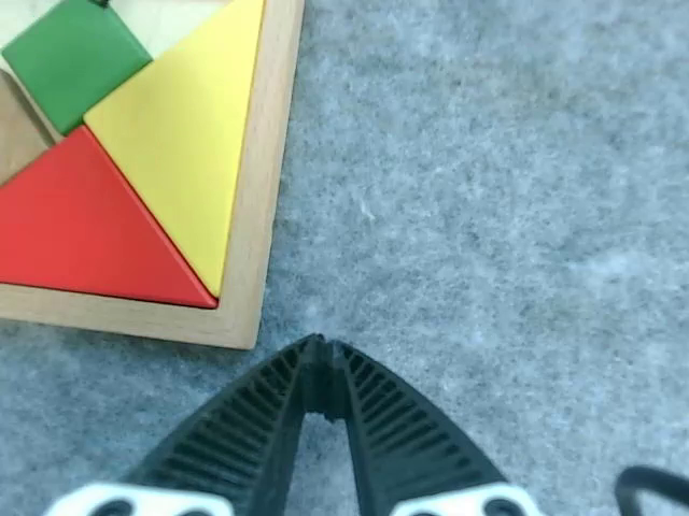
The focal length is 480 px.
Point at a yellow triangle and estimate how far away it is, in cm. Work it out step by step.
Location: (170, 126)
Edge pixels: (87, 124), (241, 148)
Size in pixels = √((241 − 87)² + (148 − 124)²) = 156 px
Actual size ≈ 4.6 cm
Distance = focal length × actual size / size in pixels = 480 × 4.6 / 156 = 14.2 cm
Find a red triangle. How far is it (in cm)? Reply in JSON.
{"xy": [78, 231], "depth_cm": 13.7}
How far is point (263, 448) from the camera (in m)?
0.087
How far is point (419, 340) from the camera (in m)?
0.135
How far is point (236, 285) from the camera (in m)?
0.133
